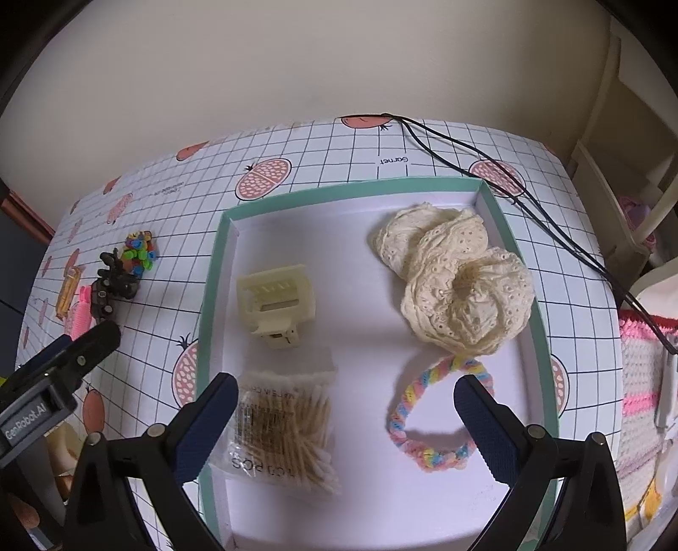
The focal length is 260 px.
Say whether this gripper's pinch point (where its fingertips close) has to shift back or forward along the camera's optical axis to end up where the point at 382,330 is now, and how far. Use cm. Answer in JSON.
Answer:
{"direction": "forward", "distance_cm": 4.5}

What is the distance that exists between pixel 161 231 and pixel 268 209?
17.0 cm

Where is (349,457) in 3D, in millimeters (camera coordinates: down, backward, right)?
(101, -144, 3)

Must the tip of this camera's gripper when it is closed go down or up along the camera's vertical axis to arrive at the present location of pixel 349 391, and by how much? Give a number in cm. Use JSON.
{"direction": "down", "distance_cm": 2.3}

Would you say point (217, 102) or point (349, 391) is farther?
point (217, 102)

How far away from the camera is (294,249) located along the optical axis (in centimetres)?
21.0

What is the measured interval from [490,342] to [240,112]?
44.5 centimetres

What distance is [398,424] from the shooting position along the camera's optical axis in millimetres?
143

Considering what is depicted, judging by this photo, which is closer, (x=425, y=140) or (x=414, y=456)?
(x=414, y=456)

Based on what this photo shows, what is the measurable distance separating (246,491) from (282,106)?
0.463m

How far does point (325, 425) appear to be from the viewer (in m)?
0.133

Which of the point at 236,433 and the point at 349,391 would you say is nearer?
the point at 236,433

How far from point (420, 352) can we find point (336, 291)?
2.91 inches

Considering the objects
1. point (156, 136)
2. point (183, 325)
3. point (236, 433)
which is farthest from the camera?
point (156, 136)

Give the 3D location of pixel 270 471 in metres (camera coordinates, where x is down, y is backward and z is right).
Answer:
(0.098, -0.121, -0.042)

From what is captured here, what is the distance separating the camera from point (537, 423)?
123 millimetres

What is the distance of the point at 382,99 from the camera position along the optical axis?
291mm

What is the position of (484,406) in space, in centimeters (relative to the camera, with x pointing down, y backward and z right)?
(3.8, -7.6, 4.9)

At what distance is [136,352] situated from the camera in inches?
7.82

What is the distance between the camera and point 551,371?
11.8cm

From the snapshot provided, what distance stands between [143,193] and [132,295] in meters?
0.218

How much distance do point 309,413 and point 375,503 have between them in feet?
0.261

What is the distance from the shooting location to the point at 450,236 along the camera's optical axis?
0.474ft

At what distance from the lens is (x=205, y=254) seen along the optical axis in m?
0.228

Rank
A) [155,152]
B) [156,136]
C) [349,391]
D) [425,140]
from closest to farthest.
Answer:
[349,391] < [425,140] < [156,136] < [155,152]

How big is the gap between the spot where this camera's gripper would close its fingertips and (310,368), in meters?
0.049

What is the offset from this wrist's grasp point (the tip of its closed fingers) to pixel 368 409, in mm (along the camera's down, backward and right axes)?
(34, -26, 15)
